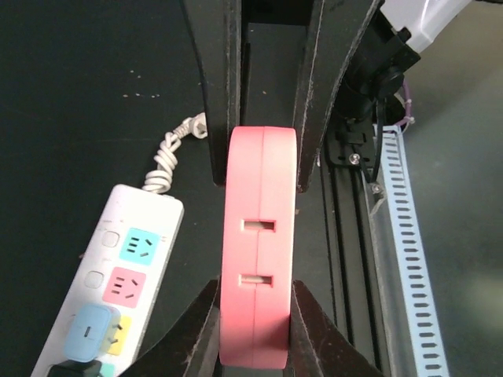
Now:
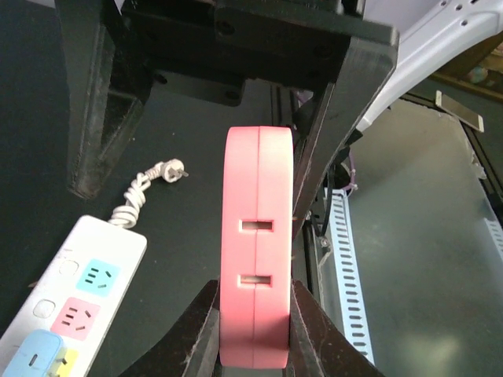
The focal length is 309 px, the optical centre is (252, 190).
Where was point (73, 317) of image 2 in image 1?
[121, 286]
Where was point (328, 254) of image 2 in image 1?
[381, 200]
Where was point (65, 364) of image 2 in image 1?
[121, 329]
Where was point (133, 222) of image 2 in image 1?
[167, 186]
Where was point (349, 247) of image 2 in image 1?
[405, 191]
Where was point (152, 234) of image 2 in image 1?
[188, 196]
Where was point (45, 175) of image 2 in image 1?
[76, 146]
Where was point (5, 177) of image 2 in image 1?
[40, 153]
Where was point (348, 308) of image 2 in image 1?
[405, 258]
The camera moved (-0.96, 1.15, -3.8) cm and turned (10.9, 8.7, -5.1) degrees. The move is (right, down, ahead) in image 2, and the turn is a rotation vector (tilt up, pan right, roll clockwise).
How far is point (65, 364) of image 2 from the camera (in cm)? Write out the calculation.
Match in image 1: (121, 329)
Lens distortion: small
With the camera's turn undone = (121, 329) rotated by (-10.9, -8.7, 5.1) degrees = (23, 407)
Shift in y = 407 - 364 = 43 px
Pixels from centre = 407 - 190 = 217 px
Depth = (focal length * move down - pixels from centre * move ahead) / shift = (309 * 1.15 - 217 * (-3.8)) / 43 = (355.35 - (-824.6)) / 43 = 1179.95 / 43 = 27.4 cm
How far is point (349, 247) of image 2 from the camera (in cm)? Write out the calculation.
Match in image 1: (405, 191)
Lens distortion: small
With the camera's turn undone = (405, 191) rotated by (-10.9, -8.7, 5.1) degrees = (350, 260)
Shift in y = 260 - 247 = 13 px
Pixels from centre = 260 - 190 = 70 px
Depth = (focal length * move down - pixels from centre * move ahead) / shift = (309 * 1.15 - 70 * (-3.8)) / 13 = (355.35 - (-266)) / 13 = 621.35 / 13 = 47.8 cm
